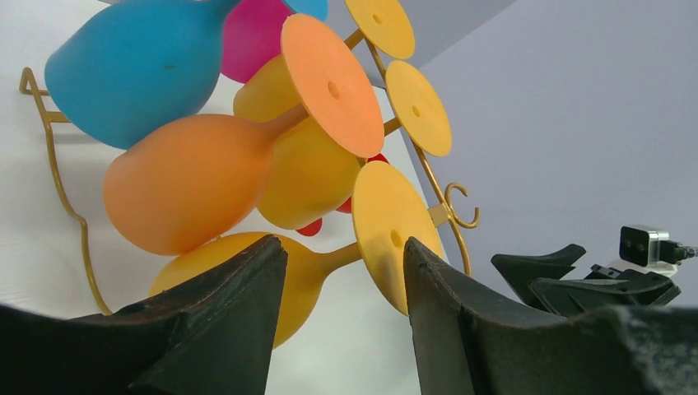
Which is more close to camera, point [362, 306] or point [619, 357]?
point [619, 357]
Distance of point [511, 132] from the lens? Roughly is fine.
roughly 84 cm
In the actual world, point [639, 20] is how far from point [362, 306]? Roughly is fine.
roughly 76 cm
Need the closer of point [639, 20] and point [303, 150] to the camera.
point [303, 150]
